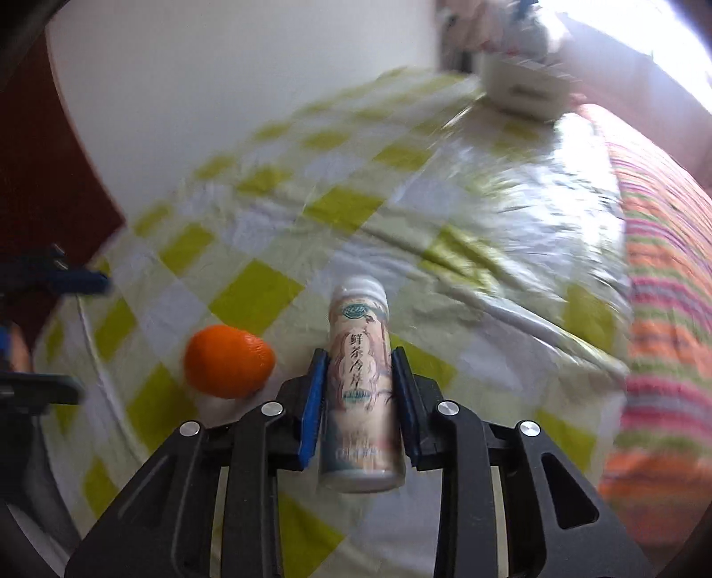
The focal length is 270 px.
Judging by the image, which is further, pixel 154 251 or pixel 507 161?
pixel 507 161

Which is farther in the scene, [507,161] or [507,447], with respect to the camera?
[507,161]

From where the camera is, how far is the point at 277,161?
0.970 ft

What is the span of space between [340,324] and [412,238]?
113 mm

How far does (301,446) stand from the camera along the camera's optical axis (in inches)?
2.81

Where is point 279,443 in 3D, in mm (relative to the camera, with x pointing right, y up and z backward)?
(-24, -46, -70)

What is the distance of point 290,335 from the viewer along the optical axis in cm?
17.1

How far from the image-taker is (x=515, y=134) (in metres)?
0.318

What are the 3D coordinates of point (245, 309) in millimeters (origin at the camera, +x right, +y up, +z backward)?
(-81, -13, -184)

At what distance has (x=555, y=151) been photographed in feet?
0.965

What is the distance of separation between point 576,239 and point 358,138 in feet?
0.919

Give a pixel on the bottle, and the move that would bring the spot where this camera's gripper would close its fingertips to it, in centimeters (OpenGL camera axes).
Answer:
(360, 378), offset (0.0, 0.2, 2.5)

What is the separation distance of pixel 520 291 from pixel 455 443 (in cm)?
14.8

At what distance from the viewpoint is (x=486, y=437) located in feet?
0.215

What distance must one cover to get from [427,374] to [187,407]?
0.157m

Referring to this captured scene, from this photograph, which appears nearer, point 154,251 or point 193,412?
point 193,412

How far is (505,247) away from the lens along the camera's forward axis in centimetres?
19.7

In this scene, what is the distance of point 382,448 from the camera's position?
0.085m
